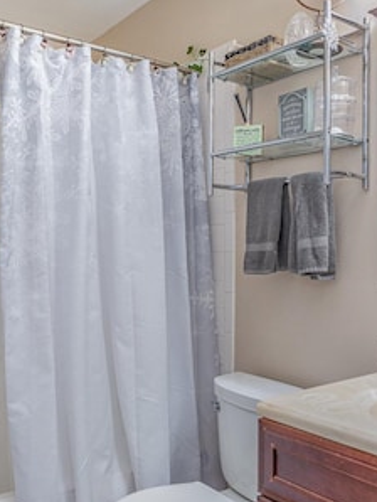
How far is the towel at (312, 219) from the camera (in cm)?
160.2
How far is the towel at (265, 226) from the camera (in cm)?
173.8
